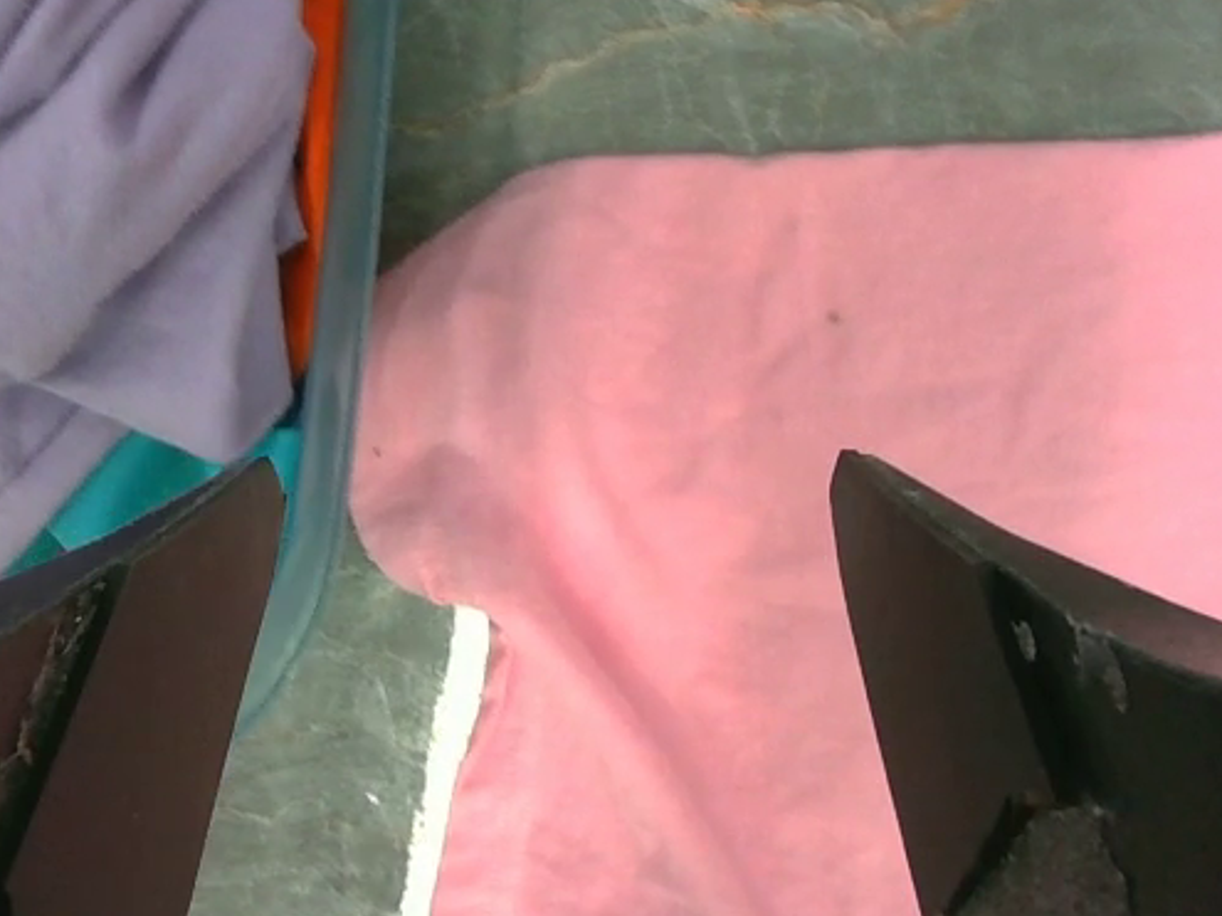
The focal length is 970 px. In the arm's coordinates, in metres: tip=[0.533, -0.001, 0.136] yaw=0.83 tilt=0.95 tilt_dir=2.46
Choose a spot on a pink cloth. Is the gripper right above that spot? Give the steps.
Pink cloth: at (630, 364)
Where the gripper would land: (594, 459)
Gap right in the picture ≈ 0.010 m
Gap up in the picture ≈ 0.026 m
Picture right, in the arm's axes = (cos(yaw), sin(yaw)) = (cos(0.83), sin(0.83)) = (0.675, 0.738)
Picture up, in the arm's axes = (-sin(yaw), cos(yaw)) = (-0.738, 0.675)
Move = gap right × picture right + gap up × picture up = 0.010 × (0.675, 0.738) + 0.026 × (-0.738, 0.675) = (-0.012, 0.025) m
New position = tip + move = (0.533, -0.001) + (-0.012, 0.025) = (0.521, 0.024) m
Distance to move = √((-0.012)² + 0.025²) = 0.028 m
Lined up (within 0.02 m)? 0.028 ≥ 0.02, so no
